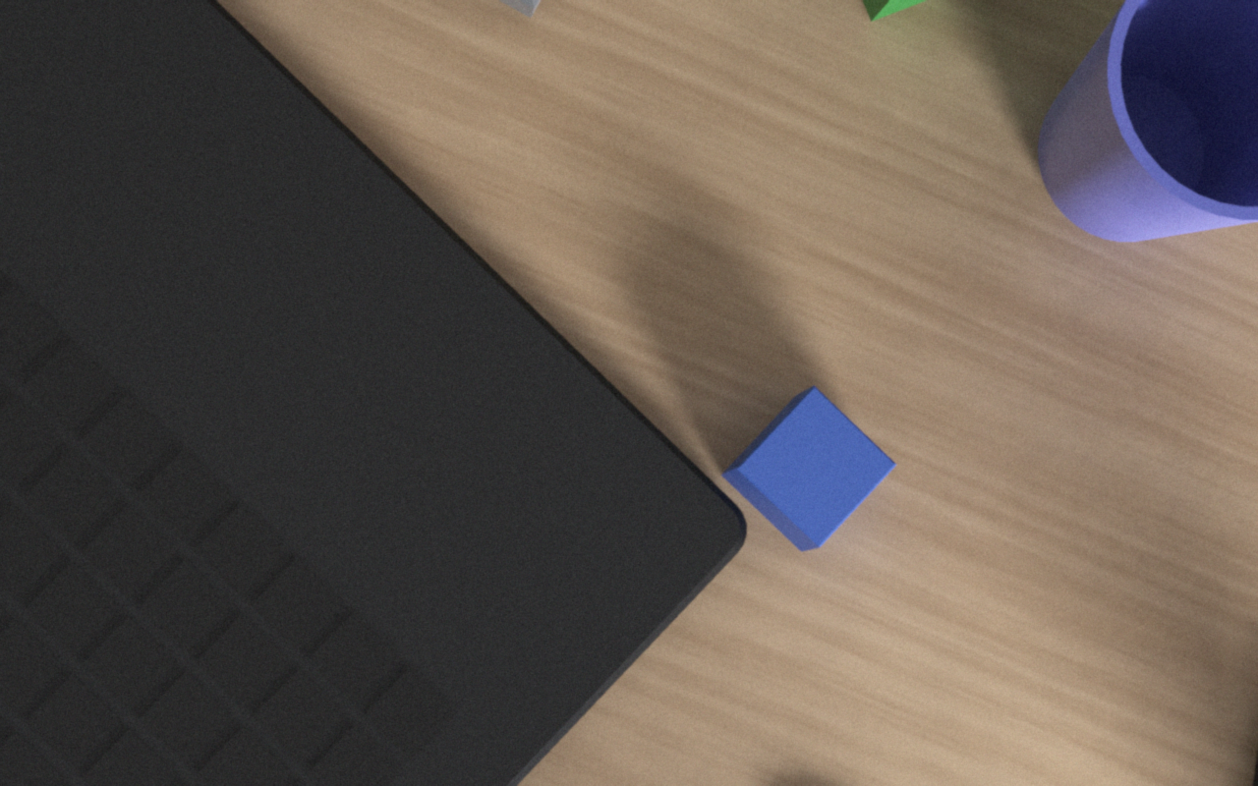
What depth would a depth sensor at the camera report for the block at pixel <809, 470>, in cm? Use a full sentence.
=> Seen from the camera, the block at pixel <809, 470> lies at a depth of 72.5 centimeters.
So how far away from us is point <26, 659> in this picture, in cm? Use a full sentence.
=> The camera sees point <26, 659> at a depth of 71.3 centimeters.
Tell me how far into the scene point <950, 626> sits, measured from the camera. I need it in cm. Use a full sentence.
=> In this image, the depth of point <950, 626> is roughly 75.3 centimeters.
